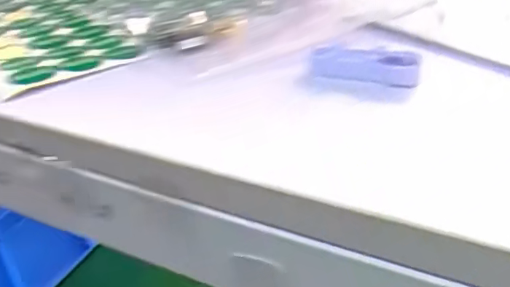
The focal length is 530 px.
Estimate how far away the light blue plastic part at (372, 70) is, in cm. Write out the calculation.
Opposite edges: (309, 70), (420, 76)
Actual span ~ 4.7 cm
Apparent span = sqrt((420 - 309)**2 + (76 - 70)**2) = 111 px
Depth = focal length * actual span / apparent span = 530 * 4.7 / 111 = 22.4 cm
